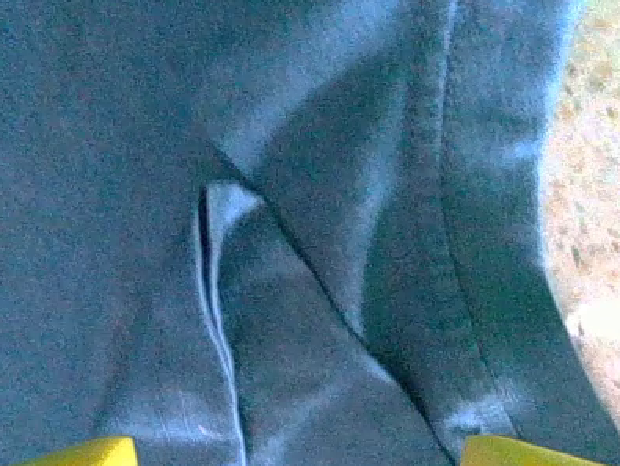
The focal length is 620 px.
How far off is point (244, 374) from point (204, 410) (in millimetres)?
16

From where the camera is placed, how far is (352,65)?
115 millimetres

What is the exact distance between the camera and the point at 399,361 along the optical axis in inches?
5.34

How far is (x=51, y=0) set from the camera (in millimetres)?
120

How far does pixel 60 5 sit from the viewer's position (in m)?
0.120

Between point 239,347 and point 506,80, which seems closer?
point 506,80

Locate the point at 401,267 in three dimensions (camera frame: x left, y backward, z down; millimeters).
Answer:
(-19, -129, 7)

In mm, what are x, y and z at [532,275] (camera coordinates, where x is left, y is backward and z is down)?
(-45, -126, 9)

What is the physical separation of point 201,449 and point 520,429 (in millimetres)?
78

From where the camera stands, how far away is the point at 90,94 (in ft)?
0.414

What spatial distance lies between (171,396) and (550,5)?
11.8cm

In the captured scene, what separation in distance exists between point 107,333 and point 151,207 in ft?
0.119

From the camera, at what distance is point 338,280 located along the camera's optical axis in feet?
0.437

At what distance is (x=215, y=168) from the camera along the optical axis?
0.127 meters

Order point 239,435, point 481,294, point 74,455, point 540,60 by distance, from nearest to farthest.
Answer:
1. point 74,455
2. point 540,60
3. point 481,294
4. point 239,435

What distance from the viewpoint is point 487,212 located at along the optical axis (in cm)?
12.3

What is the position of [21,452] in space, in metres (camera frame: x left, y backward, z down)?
(0.080, -0.166, 0.061)

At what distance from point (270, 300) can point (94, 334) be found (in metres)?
0.047

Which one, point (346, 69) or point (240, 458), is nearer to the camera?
point (346, 69)

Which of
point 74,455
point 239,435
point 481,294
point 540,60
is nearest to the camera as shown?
point 74,455

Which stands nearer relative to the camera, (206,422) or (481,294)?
(481,294)

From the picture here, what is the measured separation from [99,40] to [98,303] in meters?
0.061

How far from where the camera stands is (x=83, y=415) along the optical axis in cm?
15.8
